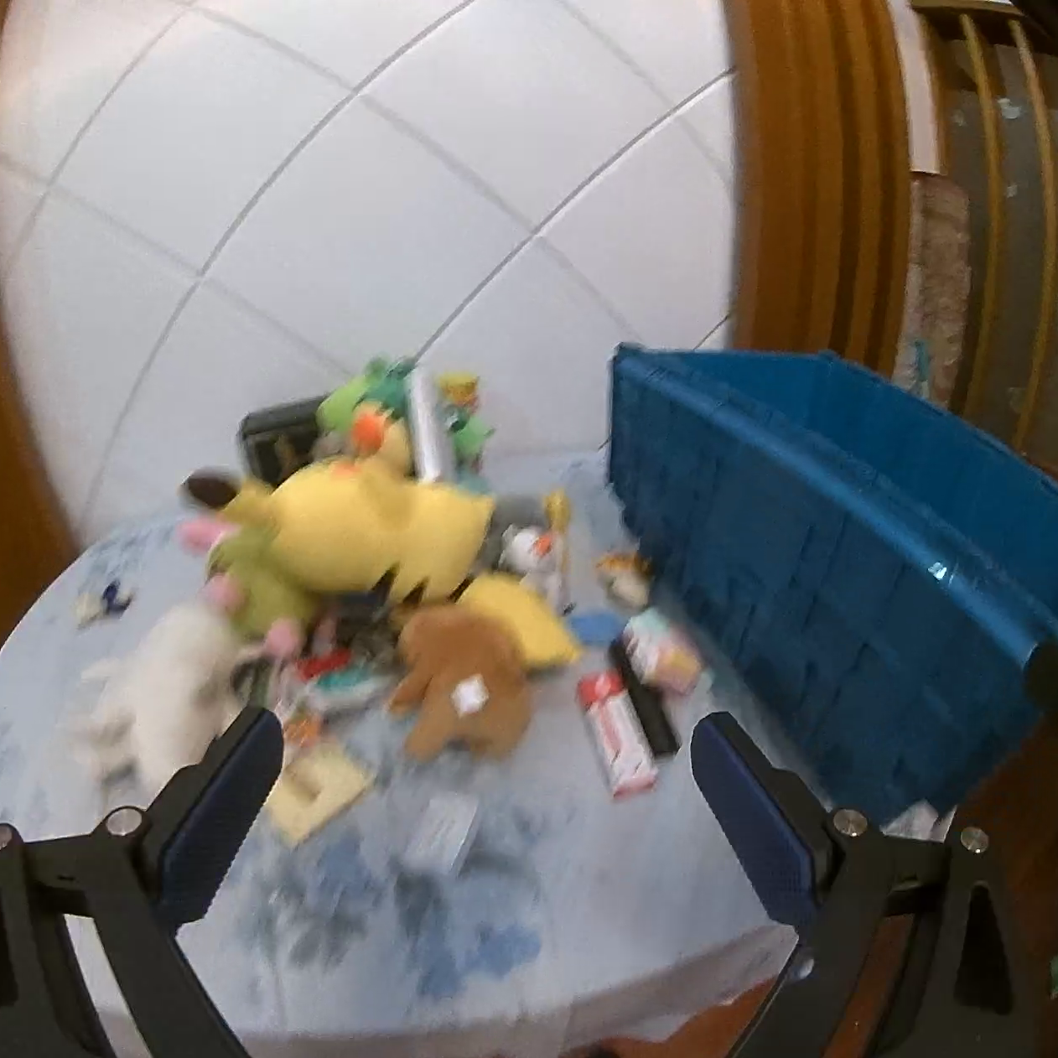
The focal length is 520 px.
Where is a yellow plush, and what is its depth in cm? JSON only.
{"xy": [495, 595], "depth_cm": 50.2}
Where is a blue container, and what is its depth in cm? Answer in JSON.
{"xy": [872, 557], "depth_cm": 27.3}
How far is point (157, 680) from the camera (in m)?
0.421
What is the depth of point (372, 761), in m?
0.466
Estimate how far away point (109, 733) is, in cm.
35.4
